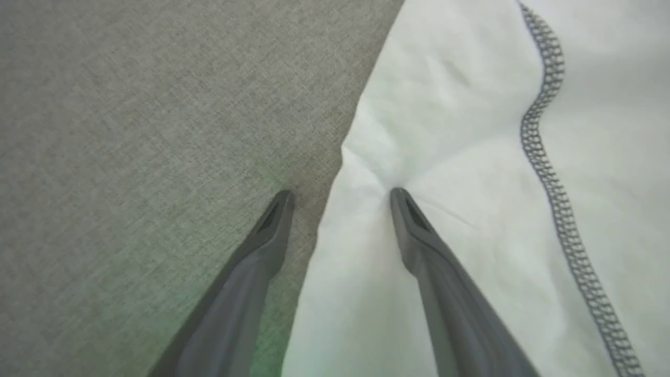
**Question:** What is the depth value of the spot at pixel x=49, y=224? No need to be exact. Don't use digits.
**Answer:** Eight centimetres

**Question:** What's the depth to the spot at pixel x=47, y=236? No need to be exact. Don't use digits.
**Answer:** Eight centimetres

